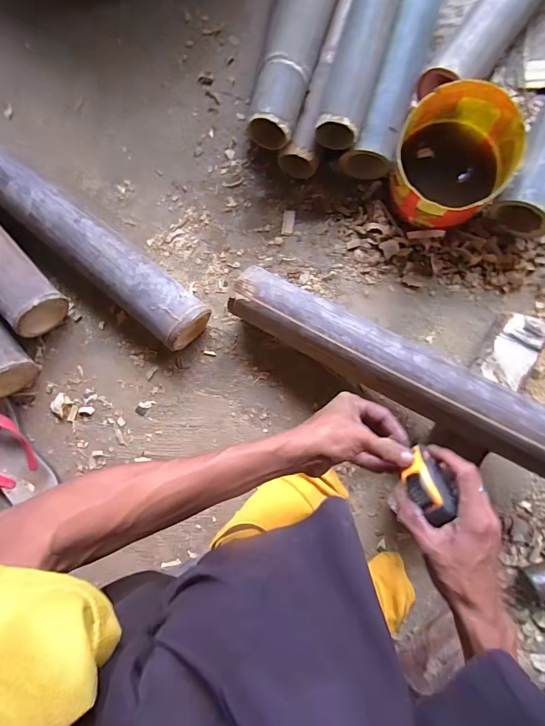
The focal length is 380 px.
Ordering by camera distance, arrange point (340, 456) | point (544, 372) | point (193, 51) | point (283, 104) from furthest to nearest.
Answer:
point (193, 51) > point (544, 372) > point (283, 104) > point (340, 456)

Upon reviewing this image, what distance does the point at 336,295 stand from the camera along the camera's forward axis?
563 mm

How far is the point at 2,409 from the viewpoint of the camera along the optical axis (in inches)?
23.10

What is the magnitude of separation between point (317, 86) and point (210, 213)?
0.727 feet

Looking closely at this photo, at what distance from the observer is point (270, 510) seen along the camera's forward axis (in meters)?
0.483

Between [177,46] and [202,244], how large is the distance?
30.8cm

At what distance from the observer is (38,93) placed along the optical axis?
0.599m

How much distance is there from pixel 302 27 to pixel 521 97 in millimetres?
329

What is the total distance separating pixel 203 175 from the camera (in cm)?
58.2

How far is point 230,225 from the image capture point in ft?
1.894

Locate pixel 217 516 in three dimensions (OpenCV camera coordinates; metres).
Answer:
(-0.082, 0.227, 0.557)

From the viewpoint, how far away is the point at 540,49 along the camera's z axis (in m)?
0.537

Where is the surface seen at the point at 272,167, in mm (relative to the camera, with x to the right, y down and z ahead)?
(0, -299, 574)

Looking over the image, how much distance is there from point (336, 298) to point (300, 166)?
192 mm

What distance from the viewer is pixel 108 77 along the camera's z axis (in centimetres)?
59.1

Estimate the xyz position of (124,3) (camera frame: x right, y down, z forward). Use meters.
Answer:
(-0.229, -0.558, 0.583)

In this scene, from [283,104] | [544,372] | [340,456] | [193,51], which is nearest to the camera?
[340,456]

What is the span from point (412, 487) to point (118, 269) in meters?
0.445

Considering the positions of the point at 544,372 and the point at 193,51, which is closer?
the point at 544,372

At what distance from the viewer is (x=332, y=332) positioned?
0.465 meters

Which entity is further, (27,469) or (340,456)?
(27,469)

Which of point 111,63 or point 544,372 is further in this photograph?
point 111,63

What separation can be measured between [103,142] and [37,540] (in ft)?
1.906
